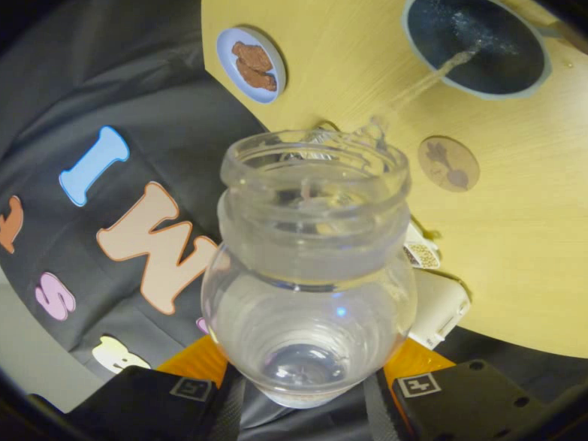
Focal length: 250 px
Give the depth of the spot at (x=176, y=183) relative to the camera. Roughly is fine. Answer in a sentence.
In this image, the depth of the spot at (x=176, y=183) is roughly 67cm.
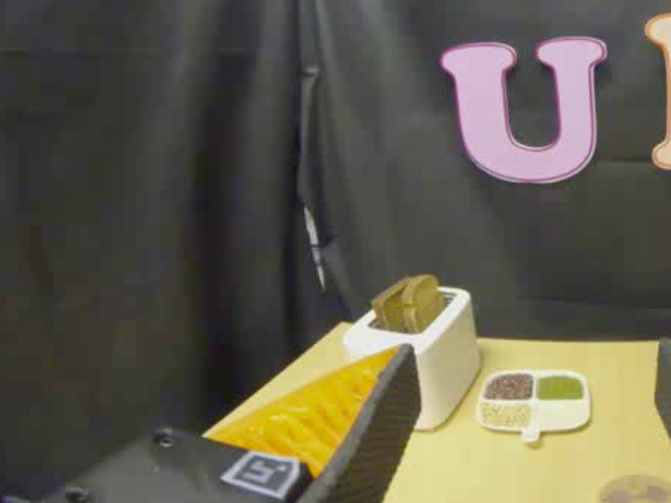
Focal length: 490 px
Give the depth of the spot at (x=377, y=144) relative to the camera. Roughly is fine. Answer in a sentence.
In this image, the depth of the spot at (x=377, y=144) is roughly 100cm.
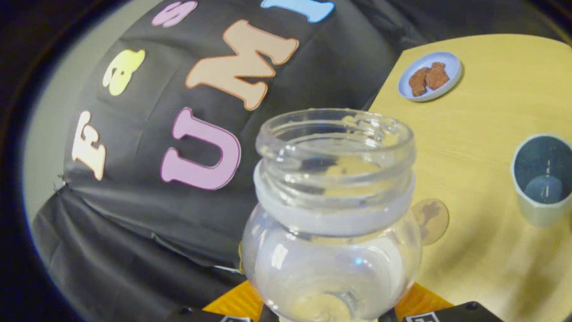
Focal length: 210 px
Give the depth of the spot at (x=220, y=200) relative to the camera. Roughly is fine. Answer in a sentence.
In this image, the depth of the spot at (x=220, y=200) is roughly 80cm.
